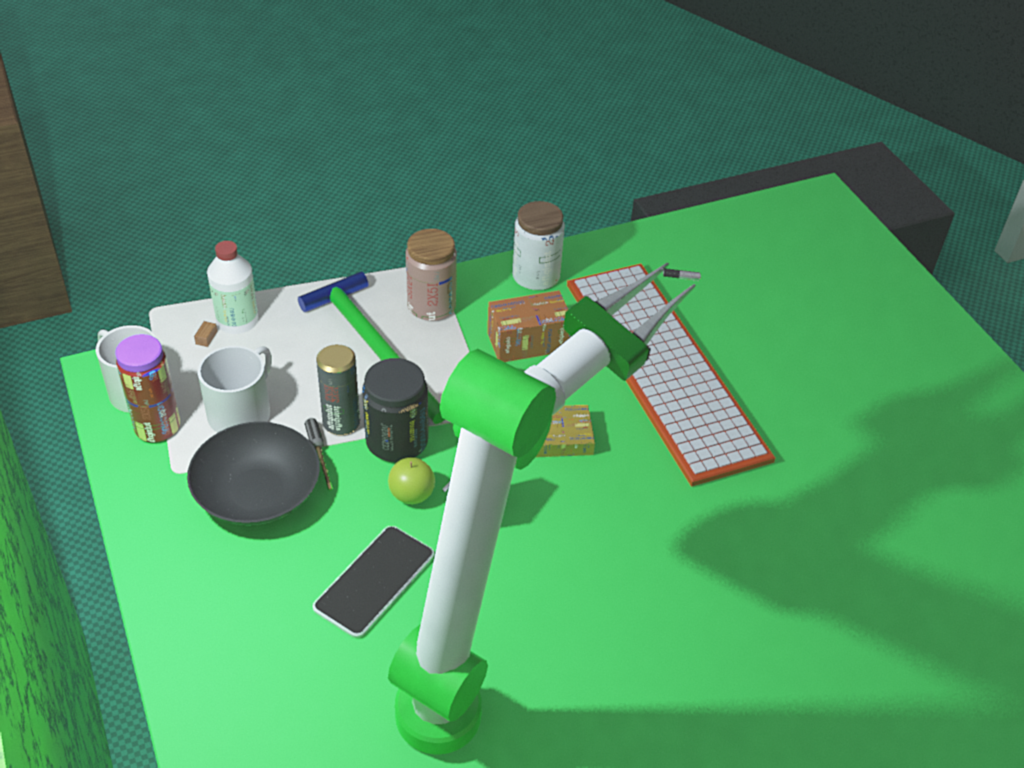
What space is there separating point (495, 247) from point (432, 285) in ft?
4.250

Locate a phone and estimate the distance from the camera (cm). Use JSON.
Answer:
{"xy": [373, 581], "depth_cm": 158.6}

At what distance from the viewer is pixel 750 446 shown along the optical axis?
1760 mm

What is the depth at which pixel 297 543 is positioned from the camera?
163.2 centimetres

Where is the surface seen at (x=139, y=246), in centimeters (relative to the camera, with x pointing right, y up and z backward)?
(-91.4, 33.7, -309.3)

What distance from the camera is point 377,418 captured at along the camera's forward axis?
5.466 ft

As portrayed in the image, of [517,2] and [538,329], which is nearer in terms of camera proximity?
[538,329]

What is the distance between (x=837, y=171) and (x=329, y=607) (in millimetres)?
1916

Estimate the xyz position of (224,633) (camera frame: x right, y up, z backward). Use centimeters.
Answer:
(-35.0, -30.4, -153.5)

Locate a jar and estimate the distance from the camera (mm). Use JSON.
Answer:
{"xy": [538, 245], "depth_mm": 1916}

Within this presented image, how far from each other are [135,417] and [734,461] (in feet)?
2.681

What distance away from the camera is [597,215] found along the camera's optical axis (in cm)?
325.0

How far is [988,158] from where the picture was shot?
3496 millimetres

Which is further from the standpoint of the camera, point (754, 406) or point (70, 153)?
point (70, 153)

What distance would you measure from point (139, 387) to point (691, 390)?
2.521ft

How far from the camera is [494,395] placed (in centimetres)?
116.3

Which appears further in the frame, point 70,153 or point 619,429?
point 70,153

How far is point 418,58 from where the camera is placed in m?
3.727

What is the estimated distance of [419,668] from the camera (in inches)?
53.78
